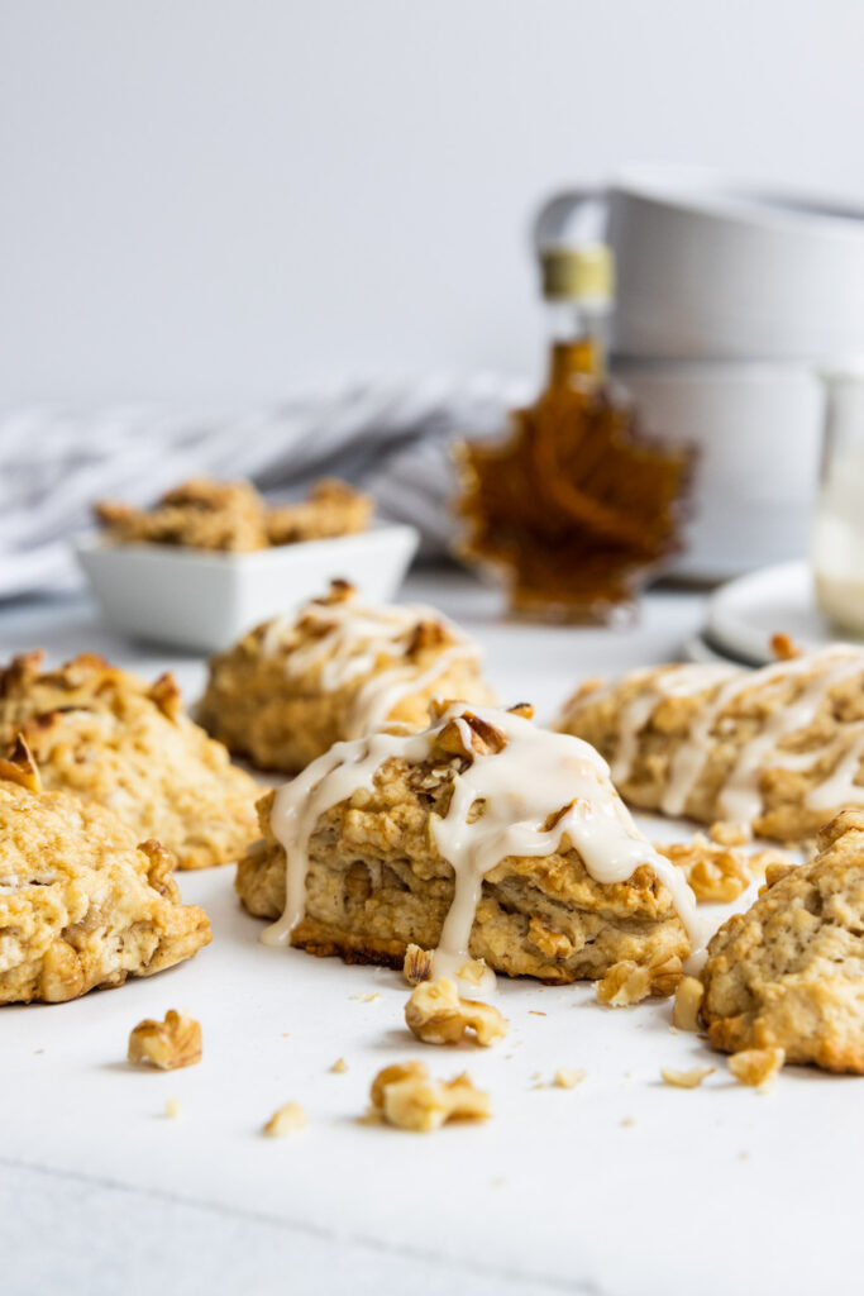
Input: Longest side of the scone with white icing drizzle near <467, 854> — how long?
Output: Looks like 3.9 inches.
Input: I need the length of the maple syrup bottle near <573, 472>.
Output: around 5.6 inches
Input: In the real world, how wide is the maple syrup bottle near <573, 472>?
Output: roughly 3.4 inches
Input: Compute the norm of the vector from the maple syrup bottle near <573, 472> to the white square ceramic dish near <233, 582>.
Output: Roughly 6.2 inches.
